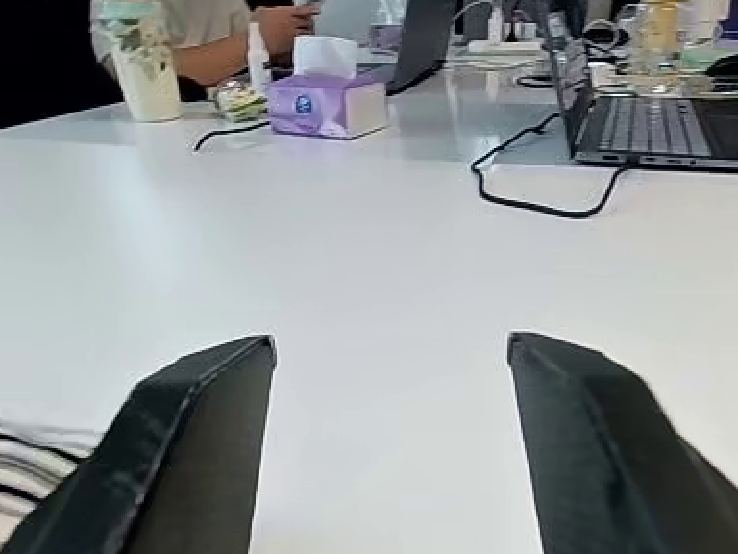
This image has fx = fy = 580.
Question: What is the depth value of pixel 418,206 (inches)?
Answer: The depth is 19.5 in.

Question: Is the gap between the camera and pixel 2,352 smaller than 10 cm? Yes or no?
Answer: No

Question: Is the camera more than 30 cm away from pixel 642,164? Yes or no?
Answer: Yes

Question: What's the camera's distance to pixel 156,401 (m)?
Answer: Estimated at 0.071 m.

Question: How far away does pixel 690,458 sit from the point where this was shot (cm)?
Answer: Around 5.9 cm.

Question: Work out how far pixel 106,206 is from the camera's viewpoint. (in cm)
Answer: The depth is 53.5 cm.

